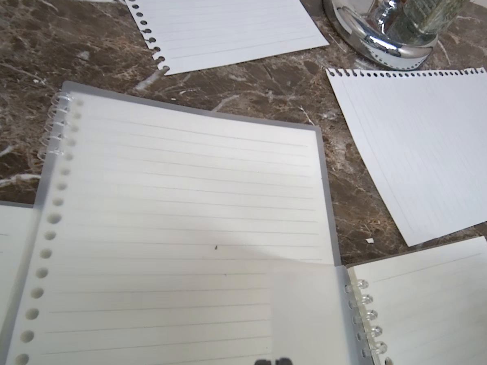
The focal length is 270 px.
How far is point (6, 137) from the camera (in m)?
0.168
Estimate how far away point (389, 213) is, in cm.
23.1
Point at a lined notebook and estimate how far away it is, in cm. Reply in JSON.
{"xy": [182, 198], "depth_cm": 18.0}
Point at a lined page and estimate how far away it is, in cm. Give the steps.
Pixel: (220, 20)
Edges: (137, 25), (314, 25)
Size in the image = 314 - 137 = 177 px
Actual size: about 17.6 cm
Depth = focal length * actual size / size in the image = 270 * 17.6 / 177 = 26.8 cm
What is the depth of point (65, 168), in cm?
16.5
